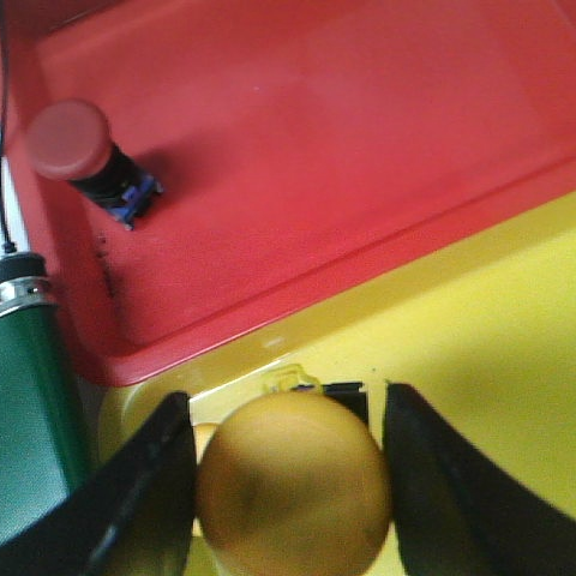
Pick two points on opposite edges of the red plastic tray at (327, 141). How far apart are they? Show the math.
True span ≈ 27.3 cm
Edge pixels: (18, 192), (567, 192)
Span in the image = 567 - 18 = 549 px
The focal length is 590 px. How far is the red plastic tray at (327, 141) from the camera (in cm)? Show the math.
Depth = focal length · true span / span in the image = 590 · 27.3 / 549 = 29.3 cm
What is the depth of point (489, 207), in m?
0.271
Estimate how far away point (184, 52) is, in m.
0.355
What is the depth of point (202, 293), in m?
0.308
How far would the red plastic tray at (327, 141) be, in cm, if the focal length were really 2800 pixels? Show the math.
Depth = focal length · true span / span in the image = 2800 · 27.3 / 549 = 139.2 cm
